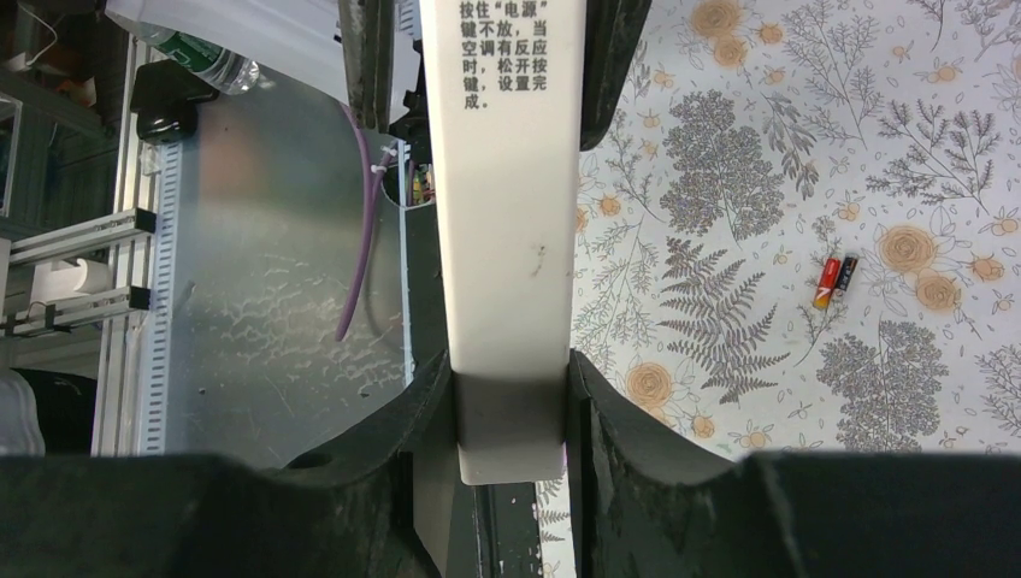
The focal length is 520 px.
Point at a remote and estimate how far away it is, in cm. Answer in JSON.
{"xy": [506, 241], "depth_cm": 10.8}
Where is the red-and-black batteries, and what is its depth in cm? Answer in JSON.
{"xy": [831, 278], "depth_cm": 43.0}
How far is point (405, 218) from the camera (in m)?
0.579
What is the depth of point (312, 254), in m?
0.612
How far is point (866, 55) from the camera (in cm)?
46.1
